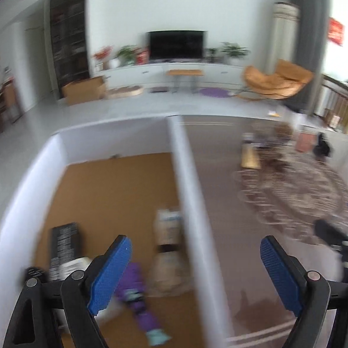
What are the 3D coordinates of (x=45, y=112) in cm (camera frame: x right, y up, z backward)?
(-219.5, 106.4, -239.8)

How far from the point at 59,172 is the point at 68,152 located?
65 mm

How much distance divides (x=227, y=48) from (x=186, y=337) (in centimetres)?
320.9

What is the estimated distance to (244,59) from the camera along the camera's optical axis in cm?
243.3

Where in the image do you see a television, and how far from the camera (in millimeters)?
(177,44), 2314 millimeters

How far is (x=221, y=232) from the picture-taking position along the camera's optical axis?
292 millimetres

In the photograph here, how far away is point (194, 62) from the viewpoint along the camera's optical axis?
2.450 metres

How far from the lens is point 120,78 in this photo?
2.527 m

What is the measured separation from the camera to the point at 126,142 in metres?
0.424

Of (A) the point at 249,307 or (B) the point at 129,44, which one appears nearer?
(A) the point at 249,307

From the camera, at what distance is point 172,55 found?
244.0 cm

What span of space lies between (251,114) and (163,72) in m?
1.503

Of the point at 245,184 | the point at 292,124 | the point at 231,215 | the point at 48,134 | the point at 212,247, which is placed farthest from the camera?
the point at 48,134

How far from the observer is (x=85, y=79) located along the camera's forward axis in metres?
2.447

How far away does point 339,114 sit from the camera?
1.641 m

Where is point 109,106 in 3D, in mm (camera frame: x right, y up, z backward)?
(-853, 895, -2187)

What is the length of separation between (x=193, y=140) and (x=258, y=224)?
299 mm

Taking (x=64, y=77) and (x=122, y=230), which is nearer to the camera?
(x=122, y=230)
